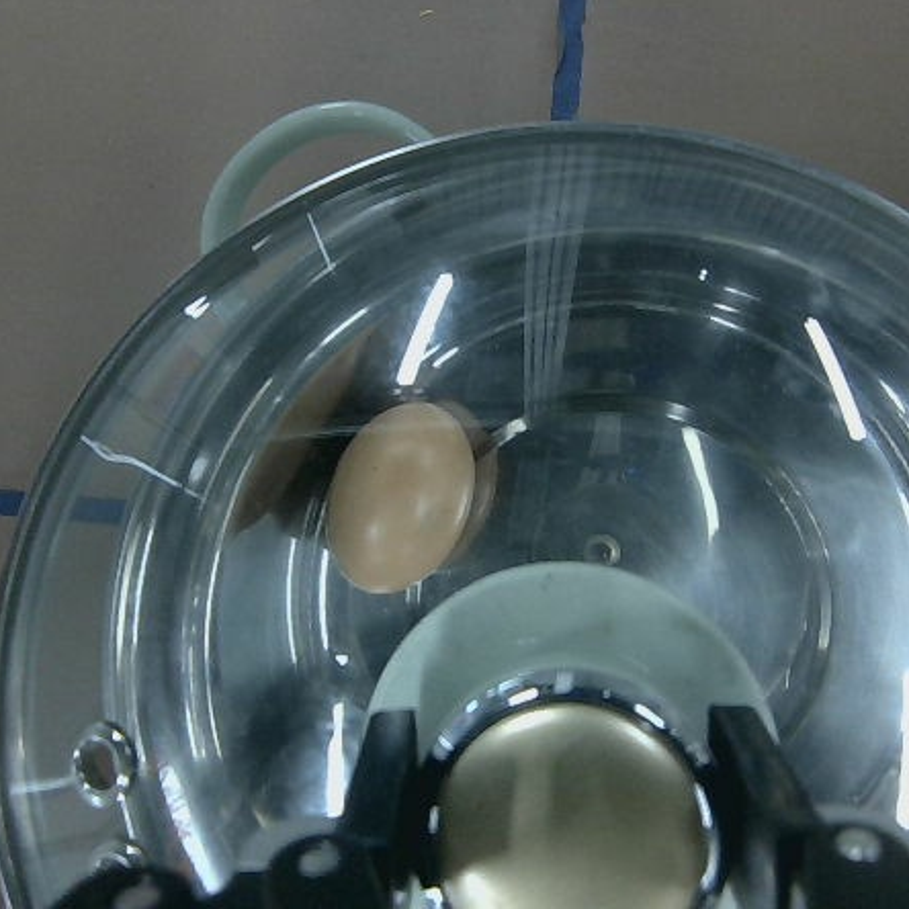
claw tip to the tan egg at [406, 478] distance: 5 inches
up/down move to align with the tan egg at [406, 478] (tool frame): up: 1 inch
